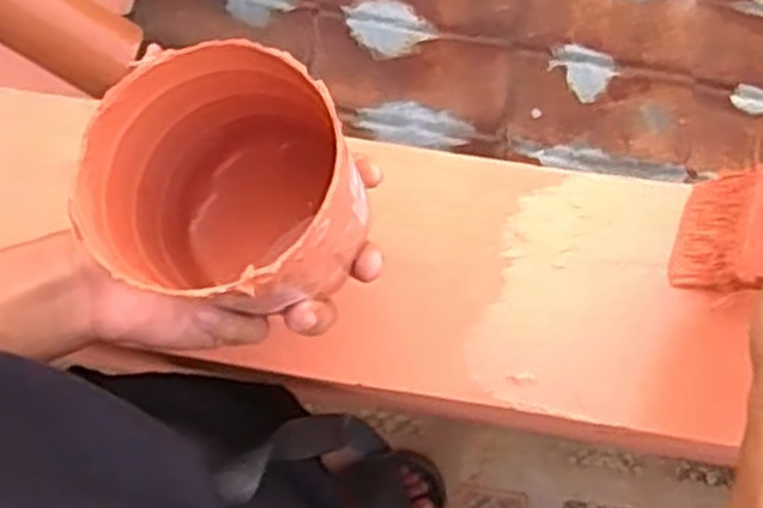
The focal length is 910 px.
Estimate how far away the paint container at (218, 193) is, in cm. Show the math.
Edge pixels: (69, 202), (368, 202)
True span ≈ 11.8 cm
Span in the image = 368 - 69 = 299 px
Distance = focal length · true span / span in the image = 910 · 11.8 / 299 = 35.9 cm
